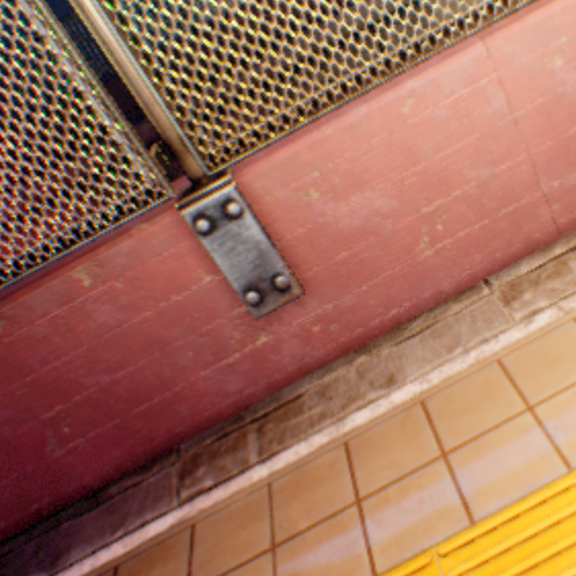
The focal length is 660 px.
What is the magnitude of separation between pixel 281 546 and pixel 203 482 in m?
0.63

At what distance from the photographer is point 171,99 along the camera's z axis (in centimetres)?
238

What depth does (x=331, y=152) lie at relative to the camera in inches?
104

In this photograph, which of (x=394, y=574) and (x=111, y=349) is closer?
(x=394, y=574)

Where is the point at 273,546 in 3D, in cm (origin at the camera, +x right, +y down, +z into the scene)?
(-3, 91, 239)

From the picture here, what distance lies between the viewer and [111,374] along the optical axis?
9.91ft

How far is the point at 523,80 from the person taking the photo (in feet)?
8.36

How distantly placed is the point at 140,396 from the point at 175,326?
0.38 meters

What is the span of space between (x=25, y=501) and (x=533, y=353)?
7.82 ft

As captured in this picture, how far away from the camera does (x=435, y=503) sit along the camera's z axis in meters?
2.12

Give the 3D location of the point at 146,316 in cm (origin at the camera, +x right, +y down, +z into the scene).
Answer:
(-56, 12, 291)

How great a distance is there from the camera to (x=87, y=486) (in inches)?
129

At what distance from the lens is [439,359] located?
2.70 meters

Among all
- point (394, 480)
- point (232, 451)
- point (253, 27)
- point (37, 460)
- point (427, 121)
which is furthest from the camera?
point (253, 27)

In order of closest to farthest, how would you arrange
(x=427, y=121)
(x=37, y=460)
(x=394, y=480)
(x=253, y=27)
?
(x=394, y=480) < (x=427, y=121) < (x=37, y=460) < (x=253, y=27)

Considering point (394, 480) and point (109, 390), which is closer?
point (394, 480)

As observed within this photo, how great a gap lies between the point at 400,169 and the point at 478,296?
2.22ft

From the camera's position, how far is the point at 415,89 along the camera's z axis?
2.55m

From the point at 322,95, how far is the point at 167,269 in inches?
38.5

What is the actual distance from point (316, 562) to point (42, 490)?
158cm

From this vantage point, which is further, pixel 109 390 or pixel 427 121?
pixel 109 390

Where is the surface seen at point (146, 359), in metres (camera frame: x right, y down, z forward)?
(-0.58, 0.31, 3.00)

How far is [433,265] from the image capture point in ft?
9.46
